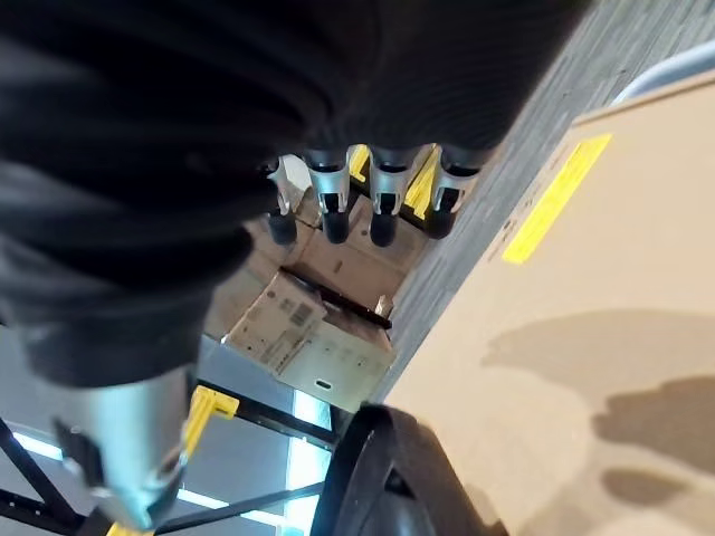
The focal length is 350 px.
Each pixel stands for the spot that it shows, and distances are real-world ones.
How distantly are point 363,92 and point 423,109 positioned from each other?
0.78 inches

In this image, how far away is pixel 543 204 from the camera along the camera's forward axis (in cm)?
27.1

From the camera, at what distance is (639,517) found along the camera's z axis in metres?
0.128

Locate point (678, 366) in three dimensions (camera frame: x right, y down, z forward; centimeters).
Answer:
(13.7, 3.3, 14.1)

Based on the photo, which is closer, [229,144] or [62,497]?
[229,144]

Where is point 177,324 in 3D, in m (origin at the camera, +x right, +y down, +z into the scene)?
(-0.038, 0.009, 0.083)

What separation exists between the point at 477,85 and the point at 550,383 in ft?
0.545

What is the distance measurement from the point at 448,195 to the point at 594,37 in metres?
1.631

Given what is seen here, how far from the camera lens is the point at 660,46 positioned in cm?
93.8

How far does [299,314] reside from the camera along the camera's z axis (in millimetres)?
1294

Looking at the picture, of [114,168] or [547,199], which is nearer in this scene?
[114,168]

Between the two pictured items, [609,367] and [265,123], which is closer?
[265,123]

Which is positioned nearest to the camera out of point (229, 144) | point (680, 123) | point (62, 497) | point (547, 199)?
point (229, 144)

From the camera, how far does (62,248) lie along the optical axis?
0.067 meters

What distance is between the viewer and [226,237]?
0.270 feet

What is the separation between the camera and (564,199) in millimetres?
253

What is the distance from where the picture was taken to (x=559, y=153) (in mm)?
283

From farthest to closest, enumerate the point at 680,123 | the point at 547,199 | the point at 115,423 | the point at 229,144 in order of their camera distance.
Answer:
the point at 547,199
the point at 680,123
the point at 115,423
the point at 229,144

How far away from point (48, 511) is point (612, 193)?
0.921 metres

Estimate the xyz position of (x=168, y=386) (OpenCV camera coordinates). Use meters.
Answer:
(-0.047, 0.028, 0.096)

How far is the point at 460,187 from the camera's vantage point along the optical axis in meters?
0.159

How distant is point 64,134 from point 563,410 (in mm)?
215

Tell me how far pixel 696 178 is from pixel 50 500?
937 mm
